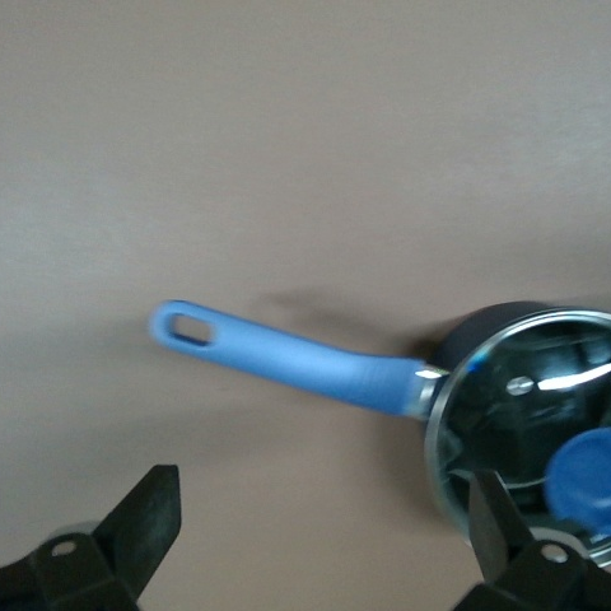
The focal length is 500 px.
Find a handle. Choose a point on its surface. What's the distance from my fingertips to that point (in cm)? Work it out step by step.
Where the fingertips would meet: at (325, 497), depth ≈ 16.4 cm
Handle: at (387, 385), depth ≈ 29.9 cm
Ahead = object depth − fingertip depth = 29.9 − 16.4 = 13.5 cm
Right of the fingertips ≈ 2.9 cm
Down from the fingertips ≈ -1.7 cm
Total distance = √(ahead² + right² + down²) = √(13.5² + 2.9² + (-1.7)²) = 13.9 cm
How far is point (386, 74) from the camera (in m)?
0.35
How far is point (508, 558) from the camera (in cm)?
11.3
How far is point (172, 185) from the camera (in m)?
0.36
